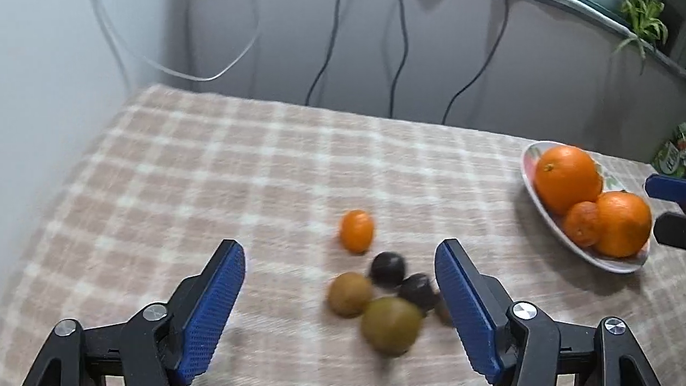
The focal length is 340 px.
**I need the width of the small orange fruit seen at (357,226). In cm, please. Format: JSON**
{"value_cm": 2.2}

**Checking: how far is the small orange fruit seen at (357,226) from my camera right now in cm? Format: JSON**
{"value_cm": 22.1}

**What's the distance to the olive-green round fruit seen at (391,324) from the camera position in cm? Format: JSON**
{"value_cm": 16.3}

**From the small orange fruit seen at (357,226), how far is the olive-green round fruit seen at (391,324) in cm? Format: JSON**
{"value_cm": 7.5}

